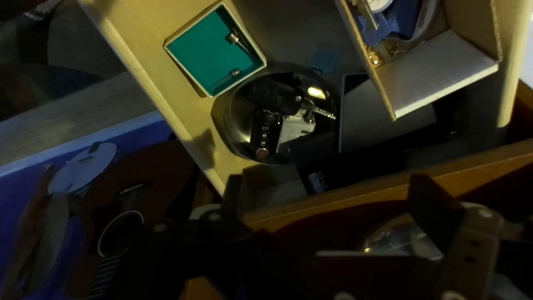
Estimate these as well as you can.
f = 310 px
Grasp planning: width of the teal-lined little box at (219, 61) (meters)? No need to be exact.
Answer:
About 0.07 m.
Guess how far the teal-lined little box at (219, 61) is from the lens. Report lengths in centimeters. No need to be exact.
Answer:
I'd say 31 cm.
